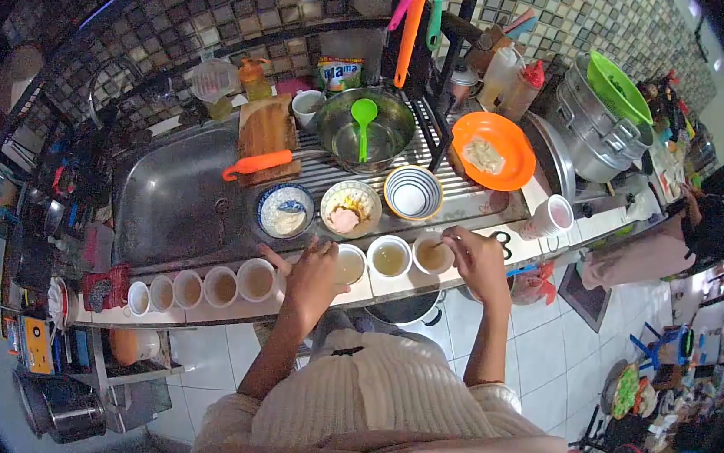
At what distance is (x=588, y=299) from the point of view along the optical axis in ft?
4.131

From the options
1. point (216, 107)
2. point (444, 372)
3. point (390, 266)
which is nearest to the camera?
point (444, 372)

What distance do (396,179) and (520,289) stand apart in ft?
3.813

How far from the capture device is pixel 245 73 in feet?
1.768

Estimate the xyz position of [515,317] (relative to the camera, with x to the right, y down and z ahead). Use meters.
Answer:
(0.873, 0.511, 1.271)

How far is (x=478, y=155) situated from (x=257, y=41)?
0.598m

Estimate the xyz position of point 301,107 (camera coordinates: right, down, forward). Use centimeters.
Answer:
(-13.4, -26.6, 54.5)

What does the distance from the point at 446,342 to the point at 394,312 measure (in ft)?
1.305

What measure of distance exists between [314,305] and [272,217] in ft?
0.873

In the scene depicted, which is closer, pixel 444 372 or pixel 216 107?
pixel 444 372

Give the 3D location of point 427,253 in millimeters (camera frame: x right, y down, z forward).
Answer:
(114, 46, 455)

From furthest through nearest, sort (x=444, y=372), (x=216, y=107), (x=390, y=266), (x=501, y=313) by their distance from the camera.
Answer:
(x=216, y=107) → (x=390, y=266) → (x=501, y=313) → (x=444, y=372)

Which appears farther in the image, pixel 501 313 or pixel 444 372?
pixel 501 313

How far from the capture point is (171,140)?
0.626 m

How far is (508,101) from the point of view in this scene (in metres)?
0.600

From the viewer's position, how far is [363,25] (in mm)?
455

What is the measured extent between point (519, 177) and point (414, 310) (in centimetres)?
81.0

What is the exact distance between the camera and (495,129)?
574 millimetres

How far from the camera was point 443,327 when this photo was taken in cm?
127.5

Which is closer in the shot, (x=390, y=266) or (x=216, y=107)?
(x=390, y=266)

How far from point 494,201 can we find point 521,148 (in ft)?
0.563

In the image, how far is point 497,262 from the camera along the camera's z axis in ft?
1.020

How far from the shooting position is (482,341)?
0.340m
